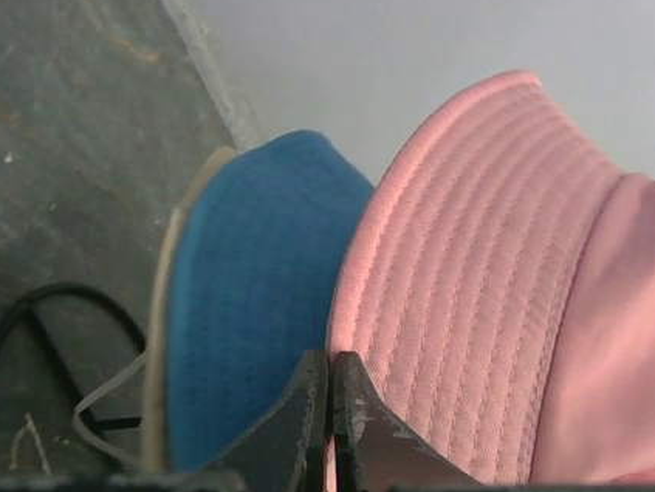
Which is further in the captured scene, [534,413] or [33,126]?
[33,126]

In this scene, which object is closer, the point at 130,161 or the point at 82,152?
the point at 82,152

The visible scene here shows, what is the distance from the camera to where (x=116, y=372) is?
1.102 ft

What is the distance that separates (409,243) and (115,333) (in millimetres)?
234

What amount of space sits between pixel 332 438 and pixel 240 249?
4.00 inches

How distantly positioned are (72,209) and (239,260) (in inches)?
7.32

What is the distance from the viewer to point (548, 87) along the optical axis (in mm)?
576

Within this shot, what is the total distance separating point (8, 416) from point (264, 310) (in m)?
0.152

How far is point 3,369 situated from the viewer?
260 mm

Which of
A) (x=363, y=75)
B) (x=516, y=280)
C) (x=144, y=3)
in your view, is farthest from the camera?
(x=363, y=75)

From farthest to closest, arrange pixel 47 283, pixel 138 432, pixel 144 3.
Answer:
pixel 144 3 > pixel 138 432 > pixel 47 283

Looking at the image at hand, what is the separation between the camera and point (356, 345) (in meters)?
0.150

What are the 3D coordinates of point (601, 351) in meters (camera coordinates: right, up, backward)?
(0.088, -0.034, -0.189)

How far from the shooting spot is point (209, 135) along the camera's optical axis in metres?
0.548

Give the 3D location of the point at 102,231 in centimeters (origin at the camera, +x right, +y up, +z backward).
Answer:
(-13.1, 0.8, -35.6)

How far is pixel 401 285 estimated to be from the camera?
16.3 centimetres

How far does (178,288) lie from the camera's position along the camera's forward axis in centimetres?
17.9

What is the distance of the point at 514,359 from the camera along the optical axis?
17.8cm

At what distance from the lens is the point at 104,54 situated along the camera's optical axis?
0.402 metres

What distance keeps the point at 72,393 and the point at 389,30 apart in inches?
15.73

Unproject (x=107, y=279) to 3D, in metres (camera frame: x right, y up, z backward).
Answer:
(-0.126, -0.019, -0.348)

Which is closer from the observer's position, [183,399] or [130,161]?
[183,399]

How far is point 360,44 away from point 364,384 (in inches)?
18.74
